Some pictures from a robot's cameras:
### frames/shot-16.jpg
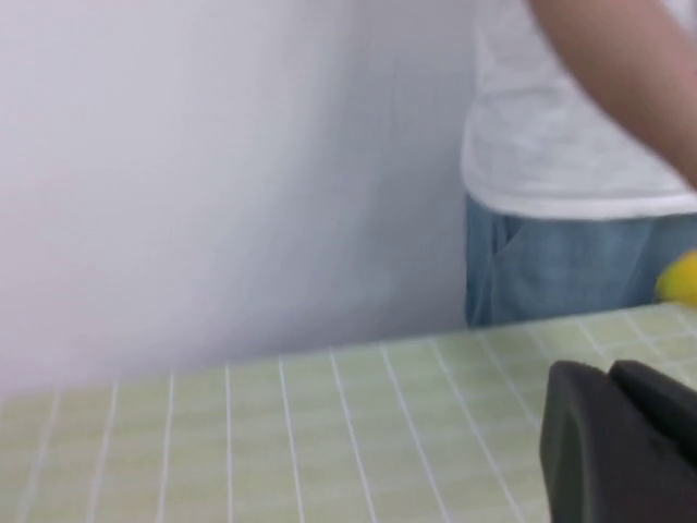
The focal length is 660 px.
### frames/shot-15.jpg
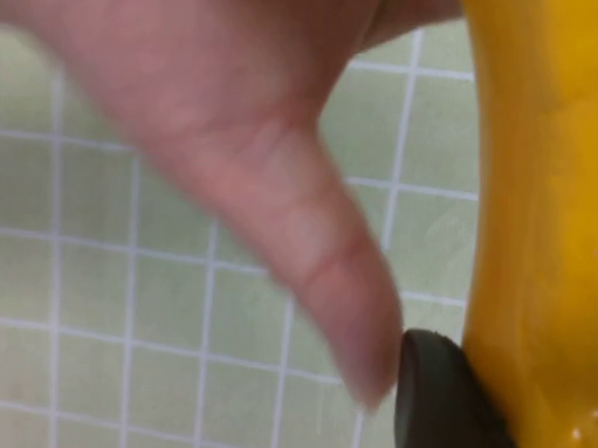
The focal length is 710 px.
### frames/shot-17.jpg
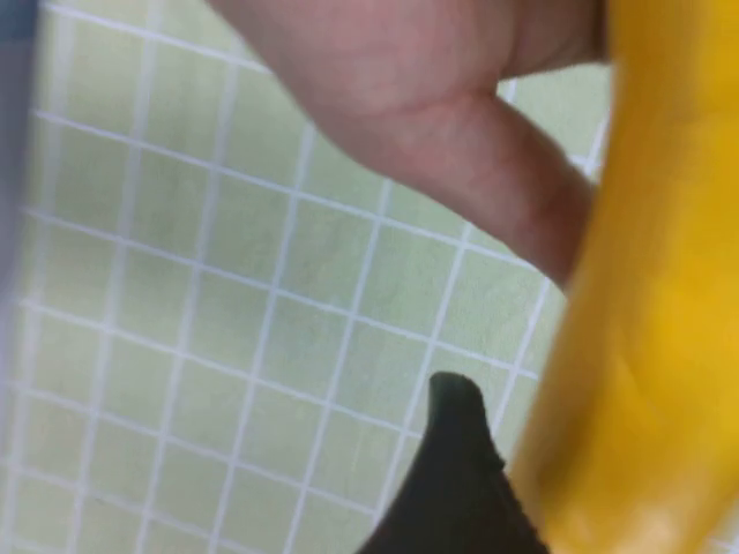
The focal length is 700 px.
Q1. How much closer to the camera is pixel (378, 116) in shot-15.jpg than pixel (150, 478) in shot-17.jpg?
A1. 7.8 centimetres.

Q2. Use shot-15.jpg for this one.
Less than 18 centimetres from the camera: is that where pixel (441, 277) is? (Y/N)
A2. N.

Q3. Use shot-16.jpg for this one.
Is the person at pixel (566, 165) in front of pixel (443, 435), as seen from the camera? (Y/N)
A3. N.

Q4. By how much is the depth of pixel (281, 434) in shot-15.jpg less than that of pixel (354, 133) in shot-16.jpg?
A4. 39.7 centimetres.

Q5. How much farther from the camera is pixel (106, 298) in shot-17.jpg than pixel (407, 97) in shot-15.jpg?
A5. 6.1 centimetres.

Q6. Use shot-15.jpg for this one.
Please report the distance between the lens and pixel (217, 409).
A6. About 35.4 centimetres.

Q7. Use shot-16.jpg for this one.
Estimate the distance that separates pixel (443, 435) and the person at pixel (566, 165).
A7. About 29.2 centimetres.

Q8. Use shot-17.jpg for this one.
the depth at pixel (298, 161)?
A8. About 32.0 centimetres.

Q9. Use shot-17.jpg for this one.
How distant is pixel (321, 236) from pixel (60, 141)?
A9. About 13.7 centimetres.

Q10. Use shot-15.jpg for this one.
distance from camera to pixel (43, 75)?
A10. About 33.3 centimetres.

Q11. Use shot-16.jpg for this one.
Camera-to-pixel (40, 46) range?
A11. About 64.0 centimetres.

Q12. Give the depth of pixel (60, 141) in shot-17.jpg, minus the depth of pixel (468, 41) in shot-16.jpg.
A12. -37.5 centimetres.

